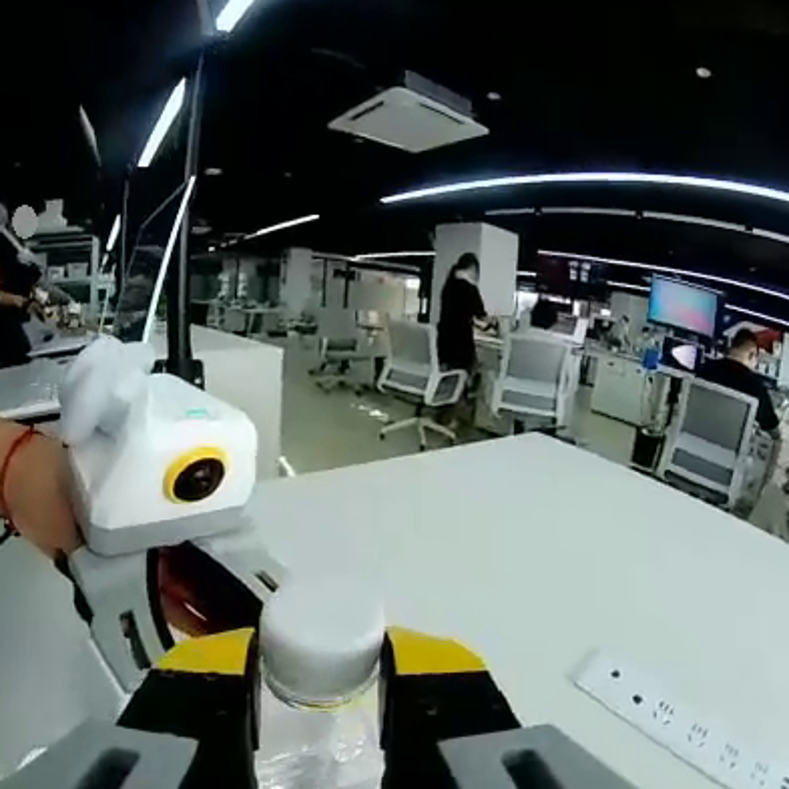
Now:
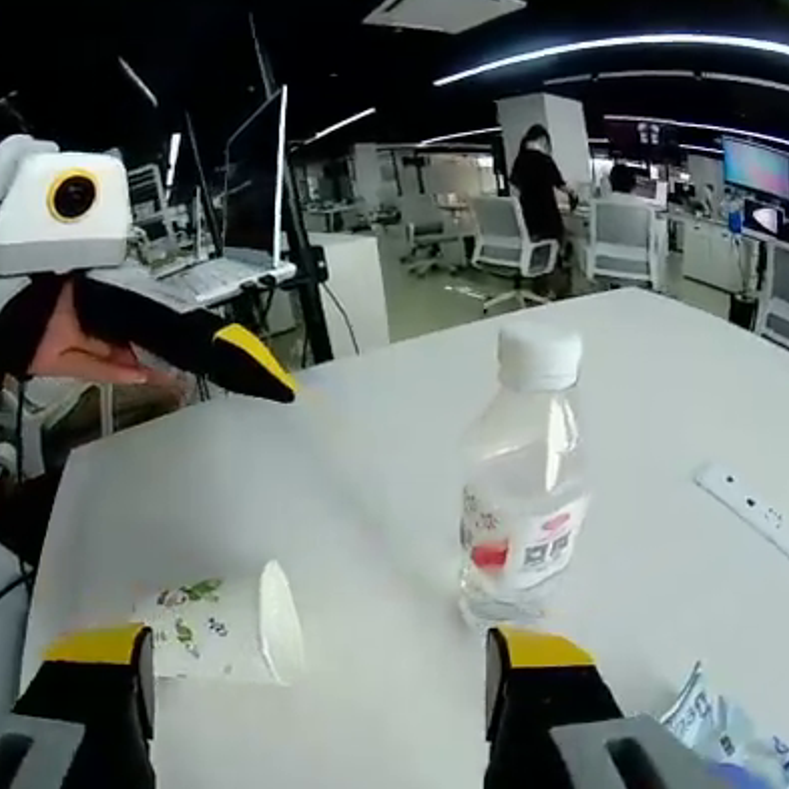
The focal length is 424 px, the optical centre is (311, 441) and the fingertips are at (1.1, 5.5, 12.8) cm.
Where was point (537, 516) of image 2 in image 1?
out of view
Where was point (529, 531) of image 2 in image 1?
out of view
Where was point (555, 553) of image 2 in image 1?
out of view
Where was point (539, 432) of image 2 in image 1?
[317, 743]
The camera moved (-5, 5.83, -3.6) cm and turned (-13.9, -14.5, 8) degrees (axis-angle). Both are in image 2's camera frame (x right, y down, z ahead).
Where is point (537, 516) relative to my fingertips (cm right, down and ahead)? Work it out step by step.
Same point in image 1: out of view, so can't triangulate
Estimated depth ≈ 15.0 cm
Right of the camera ≈ 9.0 cm
Down from the camera ≈ 3.0 cm
Offset = (right, down, depth) − fingertips = (9.0, 3.0, 15.0) − (1.1, 5.5, 12.8) = (7.9, -2.5, 2.2) cm
Would closing now pinch that exact spot? no
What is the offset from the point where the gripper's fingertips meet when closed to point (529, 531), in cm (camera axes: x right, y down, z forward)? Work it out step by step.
Same point in image 1: out of view, so can't triangulate
Estimated depth ≈ 15.4 cm
Right of the camera ≈ 8.9 cm
Down from the camera ≈ 3.7 cm
Offset = (right, down, depth) − fingertips = (8.9, 3.7, 15.4) − (1.1, 5.5, 12.8) = (7.8, -1.8, 2.6) cm
Would closing now pinch that exact spot? no
